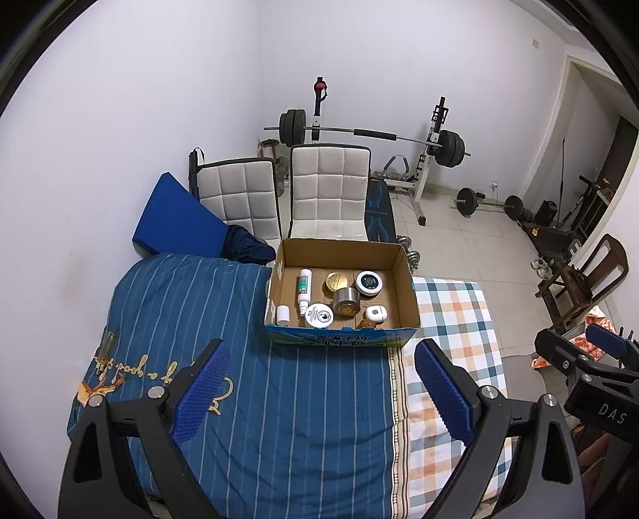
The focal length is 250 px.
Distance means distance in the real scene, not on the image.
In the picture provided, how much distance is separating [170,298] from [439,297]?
80.4cm

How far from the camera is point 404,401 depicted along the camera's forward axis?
0.498m

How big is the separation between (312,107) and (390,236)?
1.267 meters

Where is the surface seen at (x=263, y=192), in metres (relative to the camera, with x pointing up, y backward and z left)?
(0.367, -1.077, 0.265)

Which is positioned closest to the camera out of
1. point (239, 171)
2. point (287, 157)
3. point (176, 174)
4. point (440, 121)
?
point (176, 174)

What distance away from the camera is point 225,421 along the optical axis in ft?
1.475

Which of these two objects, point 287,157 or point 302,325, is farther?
point 287,157

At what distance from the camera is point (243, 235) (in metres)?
1.130

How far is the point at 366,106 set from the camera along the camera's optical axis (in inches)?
66.84

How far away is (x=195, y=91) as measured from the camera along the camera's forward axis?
0.799 meters

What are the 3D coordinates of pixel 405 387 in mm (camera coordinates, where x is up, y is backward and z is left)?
(-281, -520, -204)

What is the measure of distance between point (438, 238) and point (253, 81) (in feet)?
6.697

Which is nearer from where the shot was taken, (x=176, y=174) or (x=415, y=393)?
(x=415, y=393)

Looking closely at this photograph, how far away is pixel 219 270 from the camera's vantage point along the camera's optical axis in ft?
2.292

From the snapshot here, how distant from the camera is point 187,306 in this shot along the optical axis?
2.006 feet

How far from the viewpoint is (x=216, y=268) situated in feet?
2.301

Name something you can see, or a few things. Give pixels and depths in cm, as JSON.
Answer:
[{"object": "black-topped jar", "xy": [368, 282], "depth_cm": 67.1}, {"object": "small white case", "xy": [376, 312], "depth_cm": 61.9}, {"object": "blue striped cover", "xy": [303, 419], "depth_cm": 46.9}, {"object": "white round lid", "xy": [318, 315], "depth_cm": 58.9}, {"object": "gold tin", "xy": [336, 281], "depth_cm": 67.3}, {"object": "open cardboard box", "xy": [409, 280], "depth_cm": 59.1}]

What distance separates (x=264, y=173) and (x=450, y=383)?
1.104 m
